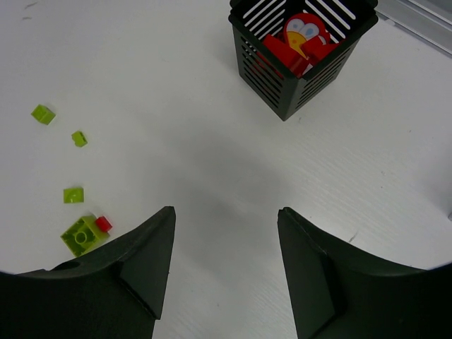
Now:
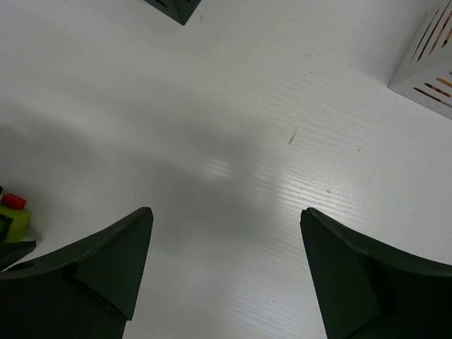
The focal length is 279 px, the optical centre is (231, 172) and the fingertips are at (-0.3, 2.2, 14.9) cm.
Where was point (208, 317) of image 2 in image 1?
out of view
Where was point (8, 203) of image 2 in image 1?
[99, 225]
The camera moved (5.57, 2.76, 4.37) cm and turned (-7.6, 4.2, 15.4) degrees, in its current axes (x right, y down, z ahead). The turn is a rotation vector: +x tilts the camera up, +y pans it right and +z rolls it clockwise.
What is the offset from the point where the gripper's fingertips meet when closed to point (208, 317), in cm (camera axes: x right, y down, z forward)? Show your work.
Match in image 1: out of view, so can't triangulate
Estimated depth ≈ 25.8 cm
Right of the camera = (x - centre x) × depth / focal length = (208 - 231) × 25.8 / 279 = -2.1 cm
Down from the camera = (y - centre y) × depth / focal length = (317 - 172) × 25.8 / 279 = 13.4 cm
From the fingertips = (right, down, depth) - fingertips = (-2.1, 13.4, 25.8) - (-0.3, 2.2, 14.9) = (-1.8, 11.2, 10.9) cm
Between the fingers? no
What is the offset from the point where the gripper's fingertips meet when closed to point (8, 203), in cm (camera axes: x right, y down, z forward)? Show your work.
Match in image 1: (99, 225)
Lens distortion: small
With the camera's turn undone = (99, 225) rotated by (7.6, -4.2, -15.4) degrees = (91, 225)
Disparity in x = 91 - 8 = 83 px
Pixels from centre = 91 - 231 = -140 px
Depth = (focal length × move right - pixels from centre × move ahead) / disparity = (279 × 5.57 - (-140) × 4.37) / 83 = (1554.03 - (-611.8)) / 83 = 2165.83 / 83 = 26.1 cm
Right of the camera ≈ -21.1 cm
Down from the camera ≈ 2.9 cm
From the fingertips = (right, down, depth) - fingertips = (-21.1, 2.9, 26.1) - (-0.3, 2.2, 14.9) = (-20.8, 0.7, 11.2) cm
Between the fingers? no
